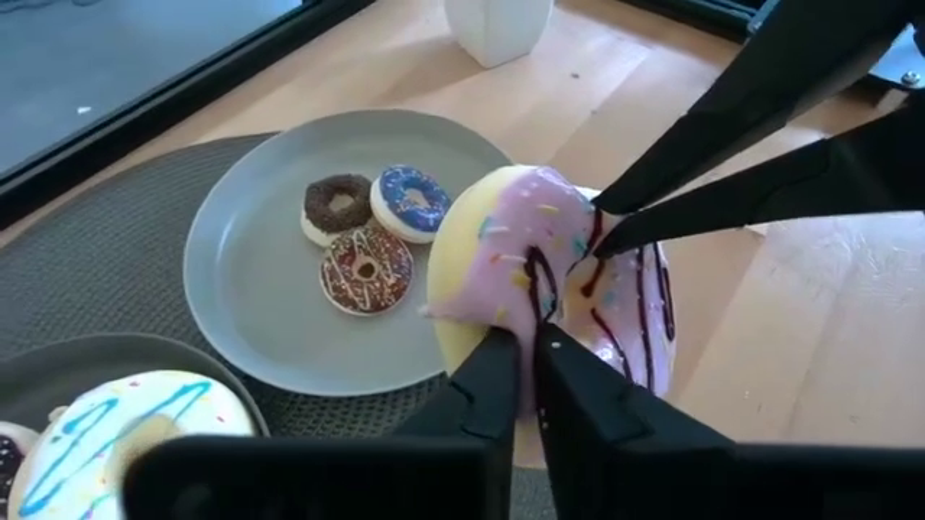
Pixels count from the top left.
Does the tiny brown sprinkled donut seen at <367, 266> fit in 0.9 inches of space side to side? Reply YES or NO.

NO

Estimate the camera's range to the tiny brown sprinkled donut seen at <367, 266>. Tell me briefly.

Close to 9.7 inches.

